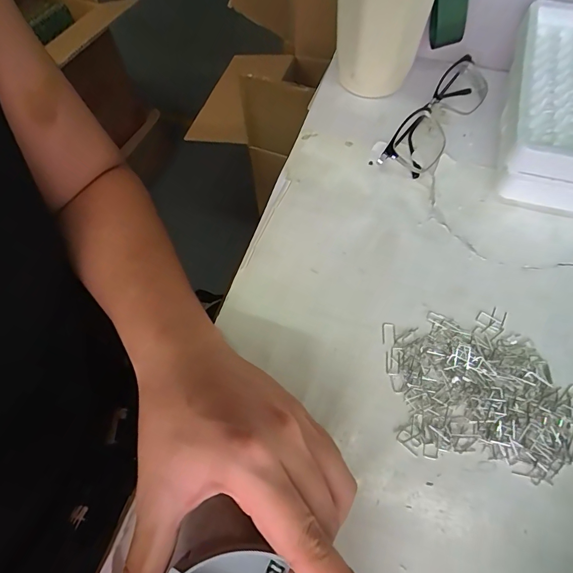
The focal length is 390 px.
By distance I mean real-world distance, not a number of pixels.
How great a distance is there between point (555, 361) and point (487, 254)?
0.085 metres

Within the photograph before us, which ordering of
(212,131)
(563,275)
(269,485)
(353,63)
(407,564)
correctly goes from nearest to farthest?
1. (269,485)
2. (407,564)
3. (563,275)
4. (353,63)
5. (212,131)

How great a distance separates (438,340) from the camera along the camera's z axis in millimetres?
265

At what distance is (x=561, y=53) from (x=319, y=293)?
0.278 metres

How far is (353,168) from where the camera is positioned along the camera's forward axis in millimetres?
339

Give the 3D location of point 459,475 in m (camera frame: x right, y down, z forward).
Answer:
(0.100, 0.110, 0.229)

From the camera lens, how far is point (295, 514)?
169 mm

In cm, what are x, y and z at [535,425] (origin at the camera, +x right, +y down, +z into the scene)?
(15.0, 8.4, 23.7)

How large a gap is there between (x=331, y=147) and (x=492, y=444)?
0.258m

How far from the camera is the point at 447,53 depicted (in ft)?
1.244

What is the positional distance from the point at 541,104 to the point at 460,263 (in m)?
0.137

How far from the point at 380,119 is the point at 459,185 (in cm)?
9.6

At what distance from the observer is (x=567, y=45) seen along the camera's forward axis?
0.320 m

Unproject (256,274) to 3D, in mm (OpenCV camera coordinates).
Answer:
(-22, -9, 295)

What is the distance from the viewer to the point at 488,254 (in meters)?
0.292

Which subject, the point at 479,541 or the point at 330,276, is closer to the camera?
the point at 479,541

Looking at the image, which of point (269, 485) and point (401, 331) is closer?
point (269, 485)

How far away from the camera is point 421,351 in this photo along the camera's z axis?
10.30 inches

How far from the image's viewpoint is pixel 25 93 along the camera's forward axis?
0.748ft

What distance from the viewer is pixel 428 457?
0.769 feet

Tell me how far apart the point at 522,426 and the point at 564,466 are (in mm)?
28

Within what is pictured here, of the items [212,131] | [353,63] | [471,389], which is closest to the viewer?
[471,389]

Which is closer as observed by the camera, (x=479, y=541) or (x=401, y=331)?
(x=479, y=541)
